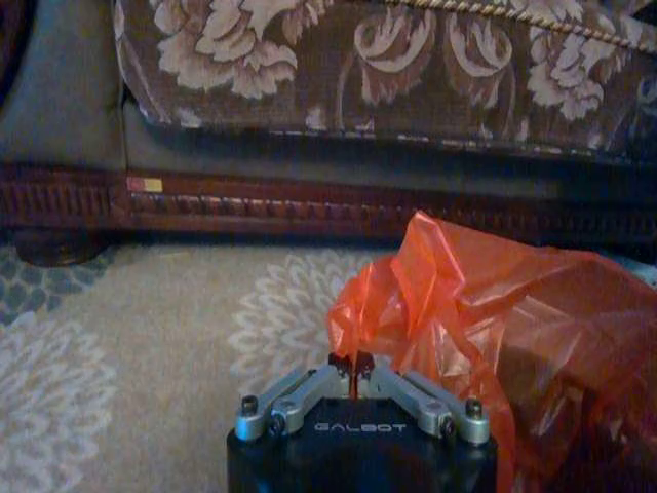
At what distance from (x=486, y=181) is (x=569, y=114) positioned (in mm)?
182

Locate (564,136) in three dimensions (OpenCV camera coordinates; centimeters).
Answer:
(46.0, -17.0, 66.6)

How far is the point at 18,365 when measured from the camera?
492 millimetres

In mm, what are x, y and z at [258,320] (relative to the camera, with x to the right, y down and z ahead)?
(-143, 101, 636)

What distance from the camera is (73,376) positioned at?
1.621ft

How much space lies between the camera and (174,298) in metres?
0.64

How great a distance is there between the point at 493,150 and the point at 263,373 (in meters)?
0.53

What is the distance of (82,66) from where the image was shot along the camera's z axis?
19.68 inches

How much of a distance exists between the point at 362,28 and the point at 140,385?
529 mm

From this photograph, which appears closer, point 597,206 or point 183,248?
point 183,248

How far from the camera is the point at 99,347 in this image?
0.54m

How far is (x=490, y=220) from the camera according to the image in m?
0.81

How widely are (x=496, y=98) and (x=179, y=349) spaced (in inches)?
25.38

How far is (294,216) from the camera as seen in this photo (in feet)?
2.25

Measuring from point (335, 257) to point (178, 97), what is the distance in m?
0.45

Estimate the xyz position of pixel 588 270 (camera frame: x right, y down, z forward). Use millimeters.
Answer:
(174, 11, 227)

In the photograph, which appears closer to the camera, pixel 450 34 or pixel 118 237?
pixel 450 34

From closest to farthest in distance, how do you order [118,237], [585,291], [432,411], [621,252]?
[432,411] < [585,291] < [118,237] < [621,252]

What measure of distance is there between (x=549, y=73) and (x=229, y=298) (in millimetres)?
685

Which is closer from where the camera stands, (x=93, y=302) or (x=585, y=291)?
(x=585, y=291)

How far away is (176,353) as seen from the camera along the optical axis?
0.55m

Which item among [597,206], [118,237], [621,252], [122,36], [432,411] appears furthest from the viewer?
[621,252]

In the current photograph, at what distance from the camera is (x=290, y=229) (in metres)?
0.70
